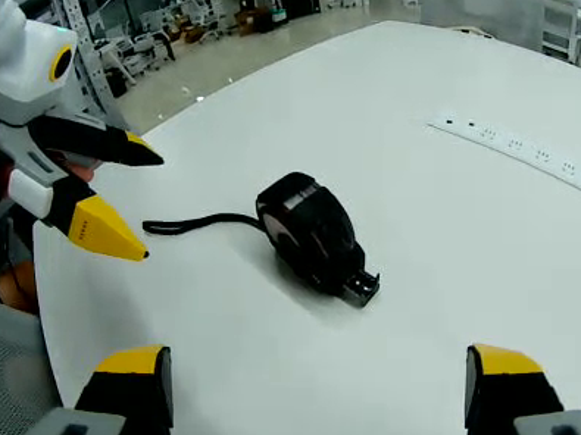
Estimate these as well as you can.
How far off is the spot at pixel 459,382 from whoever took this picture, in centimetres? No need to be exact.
about 18 cm
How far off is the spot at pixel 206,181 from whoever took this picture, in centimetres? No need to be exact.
about 41 cm
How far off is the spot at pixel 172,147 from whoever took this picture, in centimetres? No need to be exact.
about 50 cm
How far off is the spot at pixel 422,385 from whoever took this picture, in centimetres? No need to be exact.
about 19 cm
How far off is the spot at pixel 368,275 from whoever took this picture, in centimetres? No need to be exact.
about 24 cm
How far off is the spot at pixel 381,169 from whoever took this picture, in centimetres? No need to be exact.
about 35 cm
